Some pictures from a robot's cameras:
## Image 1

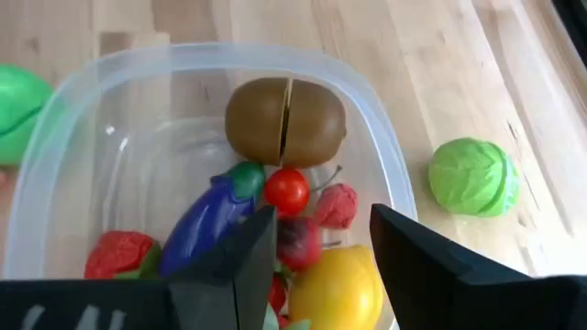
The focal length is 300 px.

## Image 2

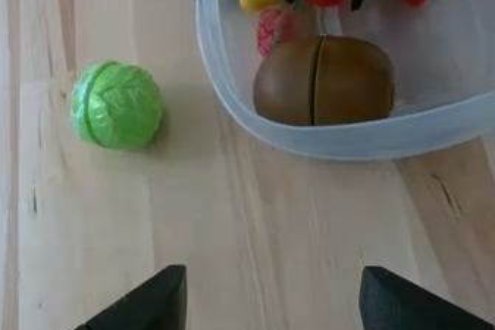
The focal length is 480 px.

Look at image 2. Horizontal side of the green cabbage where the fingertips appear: right
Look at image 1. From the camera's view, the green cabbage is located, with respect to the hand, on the right.
